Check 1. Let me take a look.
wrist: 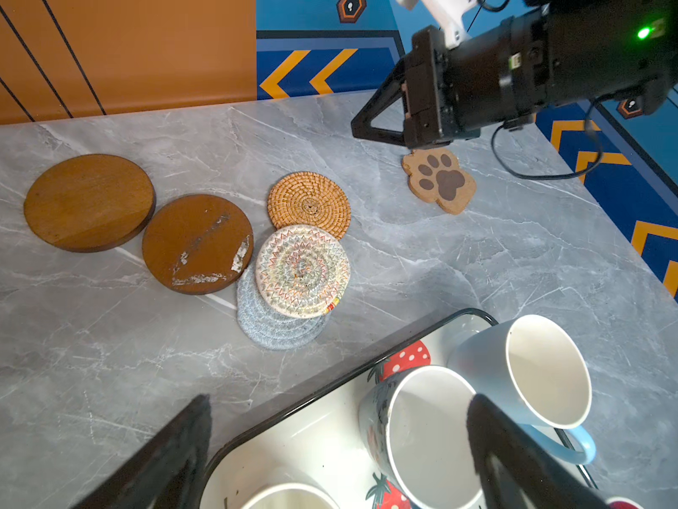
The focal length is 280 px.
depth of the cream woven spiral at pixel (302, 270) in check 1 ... 323 mm
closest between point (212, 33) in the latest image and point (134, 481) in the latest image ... Point (134, 481) in the latest image
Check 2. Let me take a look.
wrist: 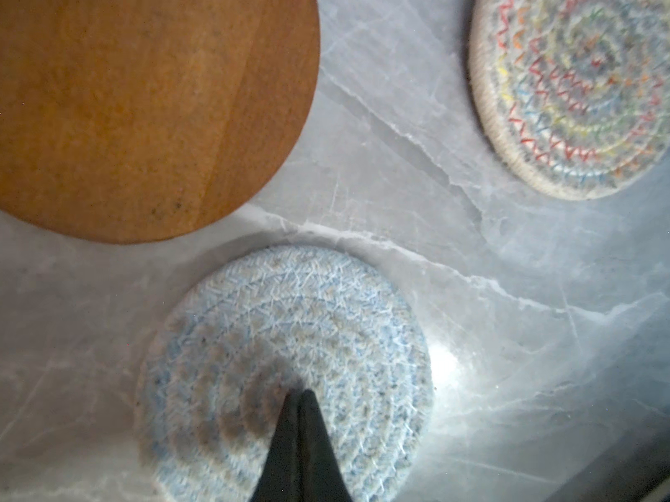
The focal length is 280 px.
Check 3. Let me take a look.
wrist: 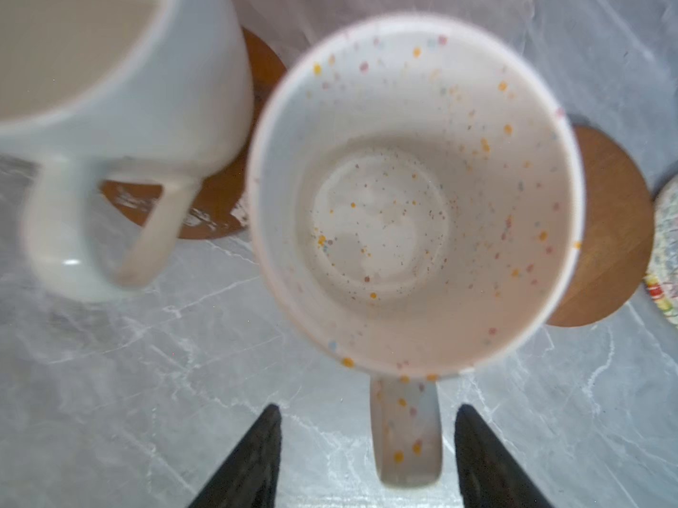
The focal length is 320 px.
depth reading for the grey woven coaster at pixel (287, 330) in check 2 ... 92 mm
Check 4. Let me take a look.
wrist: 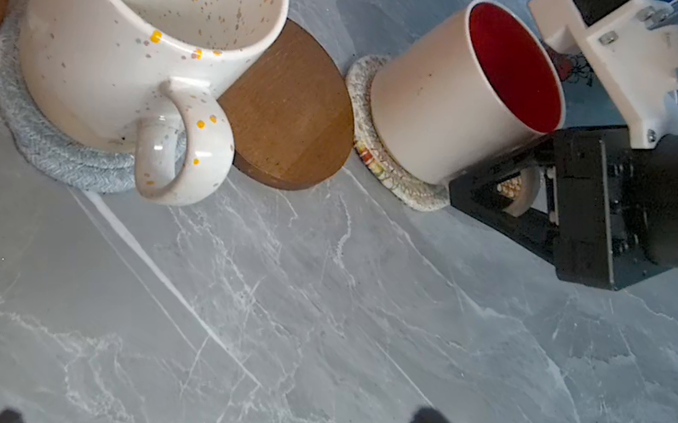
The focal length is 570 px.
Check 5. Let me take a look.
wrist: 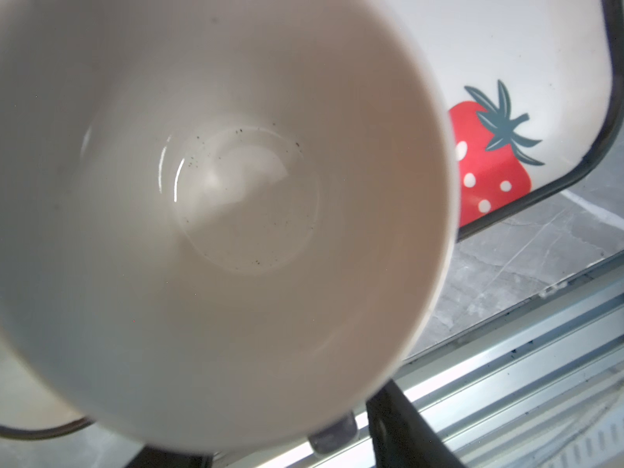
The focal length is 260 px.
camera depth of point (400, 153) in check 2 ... 107 mm
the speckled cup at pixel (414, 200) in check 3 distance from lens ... 172 mm
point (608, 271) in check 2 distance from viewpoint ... 148 mm
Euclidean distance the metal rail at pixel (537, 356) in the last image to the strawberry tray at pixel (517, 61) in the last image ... 177 mm
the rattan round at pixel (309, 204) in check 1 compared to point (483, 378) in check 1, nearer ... Point (483, 378) in check 1
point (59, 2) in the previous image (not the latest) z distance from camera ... 176 mm
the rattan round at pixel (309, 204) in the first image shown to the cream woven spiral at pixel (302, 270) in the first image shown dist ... 89 mm
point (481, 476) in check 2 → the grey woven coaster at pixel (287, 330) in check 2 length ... 115 mm
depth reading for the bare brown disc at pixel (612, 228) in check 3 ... 171 mm
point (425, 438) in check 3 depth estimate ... 89 mm
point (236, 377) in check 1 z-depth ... 277 mm
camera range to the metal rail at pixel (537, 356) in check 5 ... 193 mm
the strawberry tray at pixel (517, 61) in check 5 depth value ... 145 mm
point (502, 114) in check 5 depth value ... 149 mm
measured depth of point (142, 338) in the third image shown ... 183 mm
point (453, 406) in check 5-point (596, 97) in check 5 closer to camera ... Point (596, 97) in check 5
